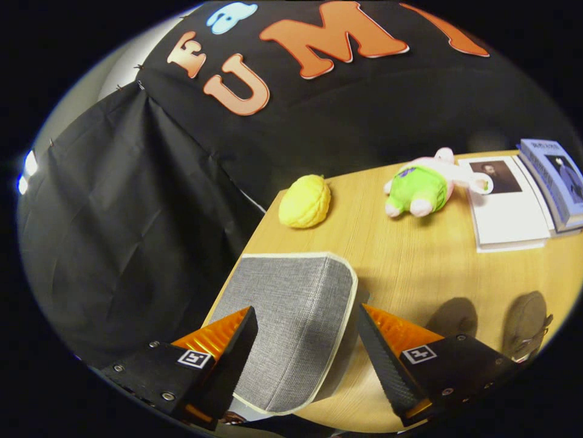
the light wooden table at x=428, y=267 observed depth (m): 0.302
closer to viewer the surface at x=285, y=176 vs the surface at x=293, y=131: surface at x=293, y=131
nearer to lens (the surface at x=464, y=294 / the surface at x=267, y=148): surface at x=464, y=294
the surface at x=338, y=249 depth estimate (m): 0.487
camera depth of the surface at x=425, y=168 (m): 0.316
